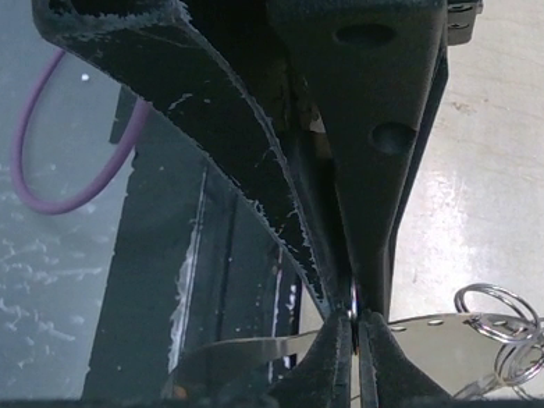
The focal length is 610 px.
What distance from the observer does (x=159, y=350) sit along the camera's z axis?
1.116ft

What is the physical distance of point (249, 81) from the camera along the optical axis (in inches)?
3.88

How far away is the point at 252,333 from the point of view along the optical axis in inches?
13.27

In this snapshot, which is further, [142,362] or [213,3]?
[142,362]

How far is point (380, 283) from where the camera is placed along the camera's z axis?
0.145 metres

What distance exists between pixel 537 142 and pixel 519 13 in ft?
0.329

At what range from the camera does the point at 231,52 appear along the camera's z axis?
9.1 centimetres

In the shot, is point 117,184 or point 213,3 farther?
point 117,184

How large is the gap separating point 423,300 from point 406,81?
0.834ft

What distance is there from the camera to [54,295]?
1.203ft

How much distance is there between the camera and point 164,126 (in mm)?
398

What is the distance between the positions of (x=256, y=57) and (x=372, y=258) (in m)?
0.058

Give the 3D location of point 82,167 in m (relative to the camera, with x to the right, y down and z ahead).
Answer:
(-0.116, -0.023, 0.398)

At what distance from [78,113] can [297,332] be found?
0.206 metres

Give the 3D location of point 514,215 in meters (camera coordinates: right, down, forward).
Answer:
(0.140, 0.006, 0.333)

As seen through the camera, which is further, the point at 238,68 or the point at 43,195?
the point at 43,195

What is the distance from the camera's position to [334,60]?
84 mm

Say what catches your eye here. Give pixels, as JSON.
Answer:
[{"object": "keyring", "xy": [519, 355]}]
